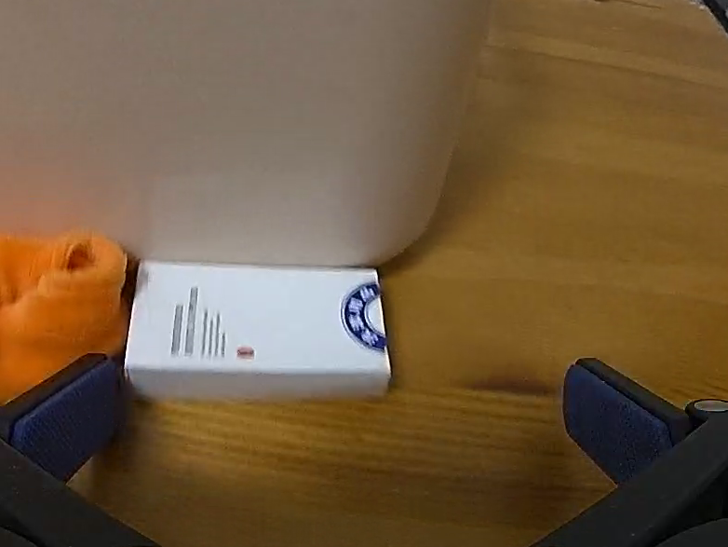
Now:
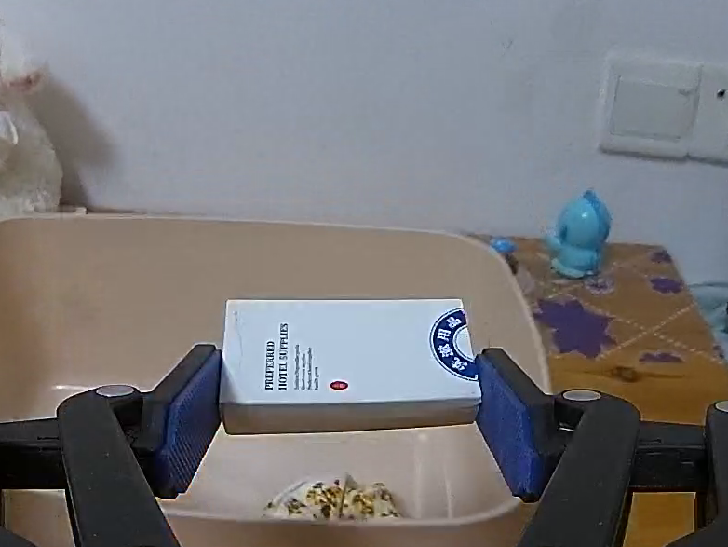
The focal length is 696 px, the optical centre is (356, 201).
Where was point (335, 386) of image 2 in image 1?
moved
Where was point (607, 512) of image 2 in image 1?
on the gripper
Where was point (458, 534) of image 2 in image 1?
out of view
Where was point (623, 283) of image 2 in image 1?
out of view
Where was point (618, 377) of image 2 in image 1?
out of view
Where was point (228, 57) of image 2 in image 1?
out of view
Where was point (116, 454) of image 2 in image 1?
on the gripper
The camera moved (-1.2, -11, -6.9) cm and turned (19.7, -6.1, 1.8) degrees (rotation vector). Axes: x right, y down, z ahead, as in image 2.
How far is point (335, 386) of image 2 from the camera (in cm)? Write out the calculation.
Same point in image 1: it moved, so can't triangulate
Depth ≈ 13.3 cm
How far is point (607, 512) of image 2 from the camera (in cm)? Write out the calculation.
Same point in image 1: it moves with the camera, so can't triangulate
Depth ≈ 6.6 cm
